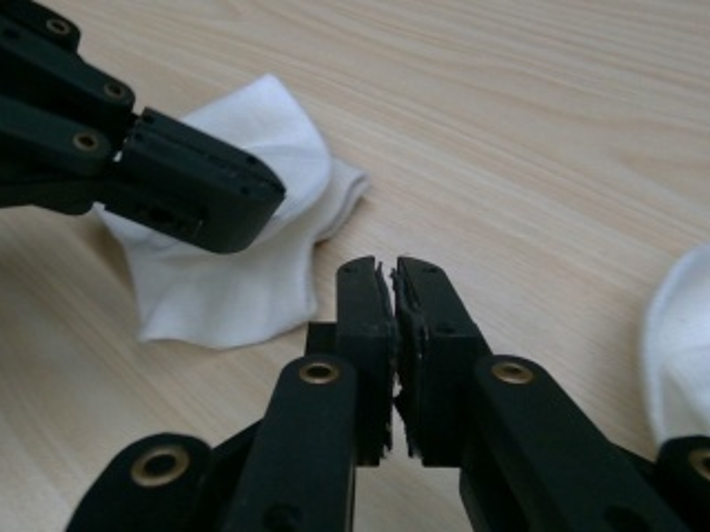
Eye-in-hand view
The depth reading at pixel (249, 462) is 52 mm.
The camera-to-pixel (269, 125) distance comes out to 178 mm.
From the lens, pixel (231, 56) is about 236 mm away.
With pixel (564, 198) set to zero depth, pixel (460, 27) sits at 62 mm.
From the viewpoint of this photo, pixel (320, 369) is 69 mm away.
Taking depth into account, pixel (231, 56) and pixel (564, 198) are 169 mm apart.
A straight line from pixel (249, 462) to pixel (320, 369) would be 19 mm long.
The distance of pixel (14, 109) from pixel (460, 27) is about 199 mm.
